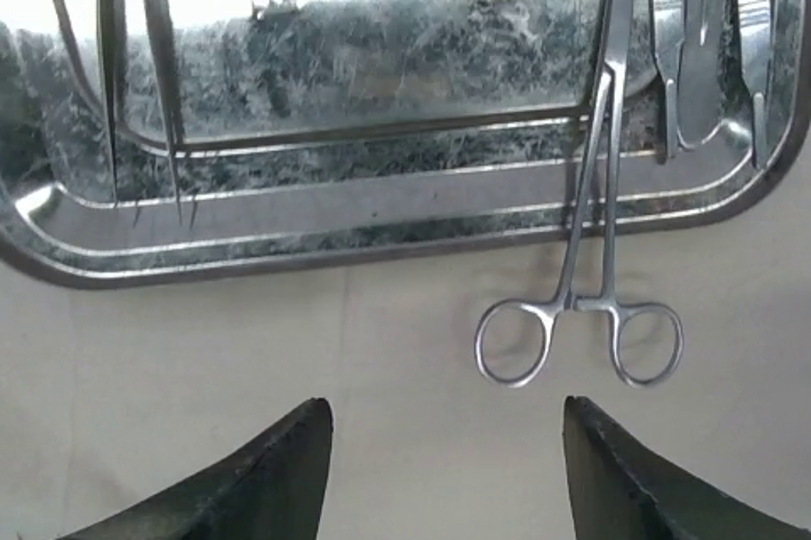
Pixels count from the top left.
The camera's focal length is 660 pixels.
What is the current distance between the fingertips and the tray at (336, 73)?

About 10.3 cm straight-line.

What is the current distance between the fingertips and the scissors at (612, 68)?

About 11.3 cm straight-line.

